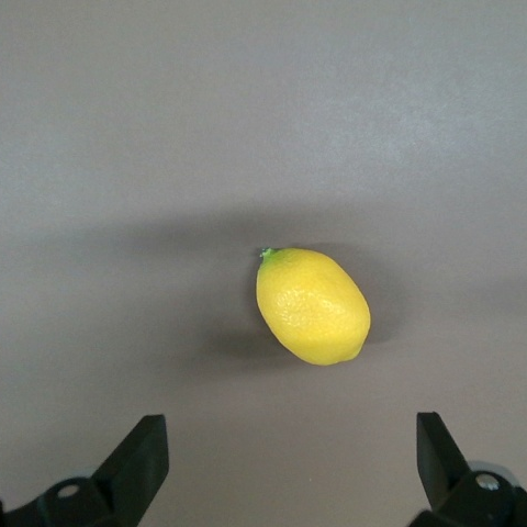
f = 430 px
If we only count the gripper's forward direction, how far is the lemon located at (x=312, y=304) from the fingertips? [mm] 114 millimetres.
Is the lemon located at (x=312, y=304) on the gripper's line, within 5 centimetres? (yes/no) Yes.
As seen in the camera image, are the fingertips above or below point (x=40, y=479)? Above.
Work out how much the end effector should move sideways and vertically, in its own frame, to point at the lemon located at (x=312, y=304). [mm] Right by 6 millimetres / up by 21 millimetres.
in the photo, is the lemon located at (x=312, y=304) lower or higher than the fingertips Higher.
